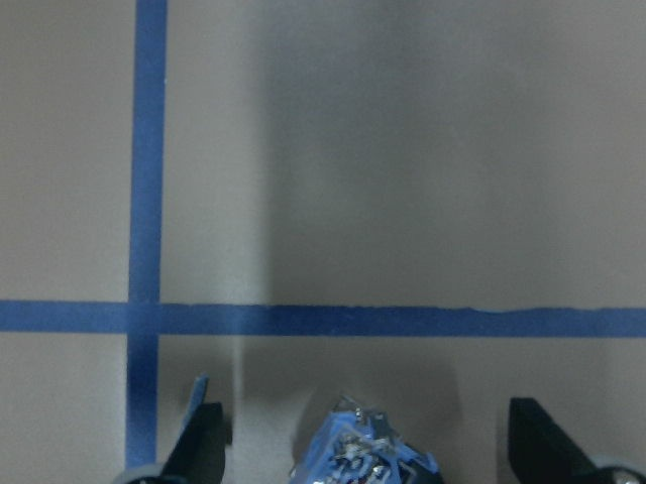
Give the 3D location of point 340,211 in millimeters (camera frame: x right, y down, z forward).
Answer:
(5, -11, 163)

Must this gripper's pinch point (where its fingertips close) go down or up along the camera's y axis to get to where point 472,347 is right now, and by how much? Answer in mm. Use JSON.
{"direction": "up", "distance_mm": 21}

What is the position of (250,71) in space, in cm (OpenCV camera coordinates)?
(-2.6, -6.0, 16.4)

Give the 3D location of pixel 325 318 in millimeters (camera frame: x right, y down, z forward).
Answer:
(0, 26, 163)

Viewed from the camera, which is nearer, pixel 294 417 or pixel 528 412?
pixel 528 412

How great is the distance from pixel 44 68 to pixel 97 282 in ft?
0.252

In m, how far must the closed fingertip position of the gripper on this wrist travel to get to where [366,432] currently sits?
0.008

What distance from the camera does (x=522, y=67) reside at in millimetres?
166

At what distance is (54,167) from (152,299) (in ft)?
0.186

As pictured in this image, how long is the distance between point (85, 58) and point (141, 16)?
0.025m

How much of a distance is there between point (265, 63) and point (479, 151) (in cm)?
8.1

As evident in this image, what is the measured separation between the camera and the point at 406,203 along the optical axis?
0.538 feet

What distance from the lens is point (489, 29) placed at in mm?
166

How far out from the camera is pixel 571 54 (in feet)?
0.548

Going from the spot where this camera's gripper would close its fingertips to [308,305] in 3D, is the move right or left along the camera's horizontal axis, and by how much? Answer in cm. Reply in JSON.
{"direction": "left", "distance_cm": 1.8}

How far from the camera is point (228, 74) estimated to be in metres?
0.163

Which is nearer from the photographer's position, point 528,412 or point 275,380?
point 528,412

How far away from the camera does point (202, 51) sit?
0.163 meters

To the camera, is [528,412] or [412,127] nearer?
[528,412]

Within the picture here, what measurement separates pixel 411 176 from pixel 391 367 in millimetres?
67

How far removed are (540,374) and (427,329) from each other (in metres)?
0.043

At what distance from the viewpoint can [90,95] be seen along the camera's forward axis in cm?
16.2

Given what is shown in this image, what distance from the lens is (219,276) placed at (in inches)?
6.35

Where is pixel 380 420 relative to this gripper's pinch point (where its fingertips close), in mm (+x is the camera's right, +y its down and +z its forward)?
(6, 4, 3)

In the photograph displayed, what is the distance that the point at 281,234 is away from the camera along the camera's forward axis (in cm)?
16.2
